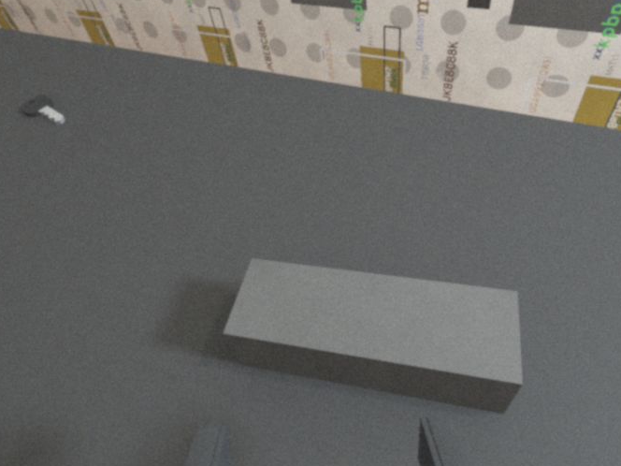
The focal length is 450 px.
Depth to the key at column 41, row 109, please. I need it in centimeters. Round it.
31 cm.

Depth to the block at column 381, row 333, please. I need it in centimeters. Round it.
15 cm.

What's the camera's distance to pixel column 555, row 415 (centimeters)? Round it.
15 cm.

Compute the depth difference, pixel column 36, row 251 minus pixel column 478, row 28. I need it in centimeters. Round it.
-21 cm.

